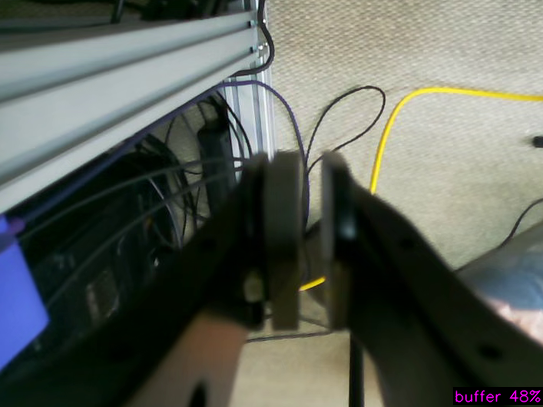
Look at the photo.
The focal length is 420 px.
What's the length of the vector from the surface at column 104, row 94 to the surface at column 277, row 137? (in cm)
43.5 cm
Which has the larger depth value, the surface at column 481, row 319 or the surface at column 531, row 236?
The surface at column 531, row 236
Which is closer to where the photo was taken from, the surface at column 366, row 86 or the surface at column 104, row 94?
The surface at column 104, row 94
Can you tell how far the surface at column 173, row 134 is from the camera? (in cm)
70.3 cm
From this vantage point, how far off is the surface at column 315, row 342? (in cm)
87.1 cm
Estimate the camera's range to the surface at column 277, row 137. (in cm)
66.9 cm
